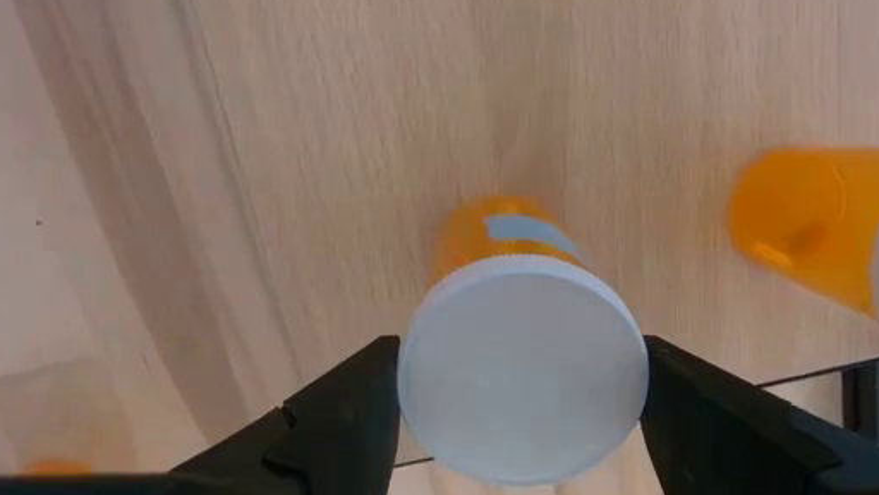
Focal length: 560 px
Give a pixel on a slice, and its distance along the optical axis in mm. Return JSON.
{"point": null, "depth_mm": null}
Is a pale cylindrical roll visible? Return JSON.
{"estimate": false}
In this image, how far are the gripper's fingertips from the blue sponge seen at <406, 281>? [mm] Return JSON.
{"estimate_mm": null}
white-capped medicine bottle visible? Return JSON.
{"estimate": true}
